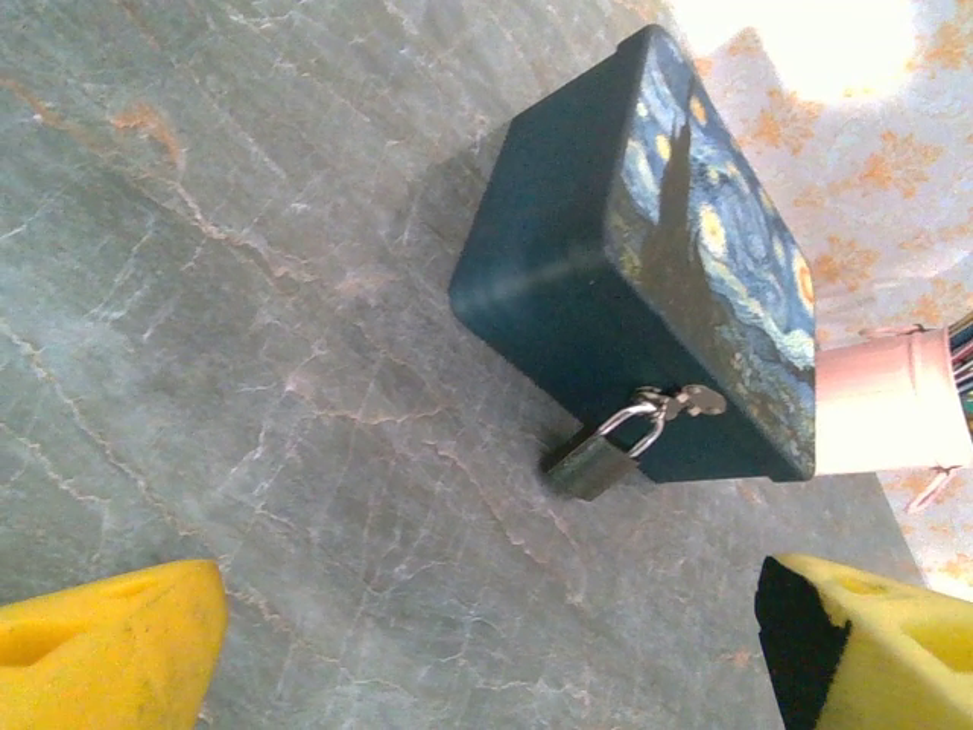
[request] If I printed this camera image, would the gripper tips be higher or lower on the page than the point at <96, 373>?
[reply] In the camera image, the gripper tips appear lower than the point at <96, 373>.
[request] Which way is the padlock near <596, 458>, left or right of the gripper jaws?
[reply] Confirmed: right.
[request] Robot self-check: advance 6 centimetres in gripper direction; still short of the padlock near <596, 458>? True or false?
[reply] true
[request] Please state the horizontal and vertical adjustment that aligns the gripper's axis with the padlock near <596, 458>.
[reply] It's 4.4 centimetres to the right and 6.6 centimetres down in the gripper's frame.
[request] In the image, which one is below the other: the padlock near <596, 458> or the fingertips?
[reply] The fingertips appear below the padlock near <596, 458> in the image.
